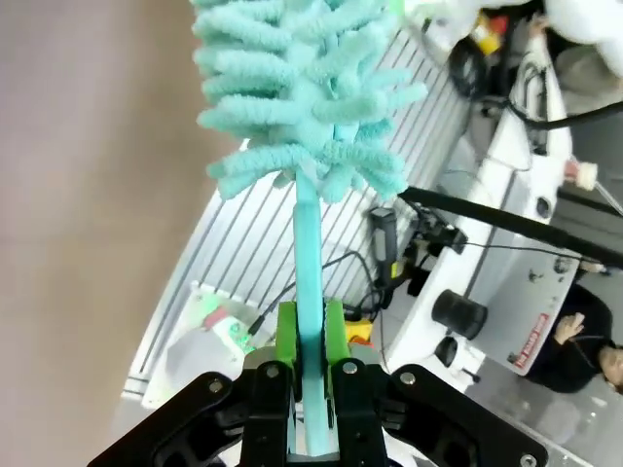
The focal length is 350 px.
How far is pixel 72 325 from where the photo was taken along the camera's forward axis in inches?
11.32

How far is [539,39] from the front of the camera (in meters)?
0.73

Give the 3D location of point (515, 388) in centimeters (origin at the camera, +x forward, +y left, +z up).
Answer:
(188.2, -131.2, -97.2)

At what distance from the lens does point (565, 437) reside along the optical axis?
150.5cm

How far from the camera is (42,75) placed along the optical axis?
0.691ft

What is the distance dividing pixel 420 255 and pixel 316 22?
0.69m

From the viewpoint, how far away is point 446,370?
2.816 ft

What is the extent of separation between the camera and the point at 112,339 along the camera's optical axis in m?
0.32

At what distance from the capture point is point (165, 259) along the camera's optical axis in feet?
1.09

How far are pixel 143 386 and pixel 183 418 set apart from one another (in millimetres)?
531

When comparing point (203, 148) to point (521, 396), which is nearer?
point (203, 148)

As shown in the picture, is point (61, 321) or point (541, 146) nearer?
point (61, 321)

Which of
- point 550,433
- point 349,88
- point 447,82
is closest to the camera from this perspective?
point 349,88

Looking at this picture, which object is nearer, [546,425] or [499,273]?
[499,273]

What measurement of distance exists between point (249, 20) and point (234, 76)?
0.73 inches

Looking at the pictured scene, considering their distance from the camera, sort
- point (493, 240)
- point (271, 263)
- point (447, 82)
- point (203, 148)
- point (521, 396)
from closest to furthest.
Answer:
1. point (203, 148)
2. point (271, 263)
3. point (447, 82)
4. point (493, 240)
5. point (521, 396)

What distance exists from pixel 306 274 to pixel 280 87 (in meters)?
0.07

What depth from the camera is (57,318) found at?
0.28 metres

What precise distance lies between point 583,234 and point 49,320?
273.7cm

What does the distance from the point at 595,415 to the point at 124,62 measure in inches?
99.42

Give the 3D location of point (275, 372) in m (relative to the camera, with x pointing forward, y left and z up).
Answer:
(0.104, 0.011, -0.041)

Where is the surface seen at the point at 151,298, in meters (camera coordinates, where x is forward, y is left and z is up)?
(0.333, 0.165, -0.061)

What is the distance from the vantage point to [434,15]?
0.55 metres
